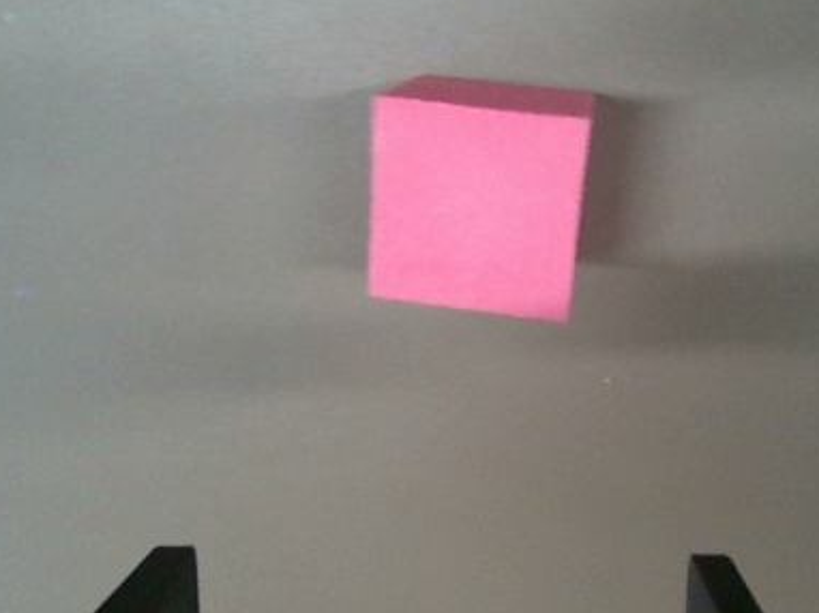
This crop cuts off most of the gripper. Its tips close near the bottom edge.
Please give the horizontal and the vertical move that line up the jaws with the pink block. In inches, please. Format: JSON Use signs: + is left and down.
=> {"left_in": -0.2, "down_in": -3.5}
how far ahead of the gripper tips is the pink block along its axis
In inches, please. Format: JSON
=> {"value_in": 2.9}
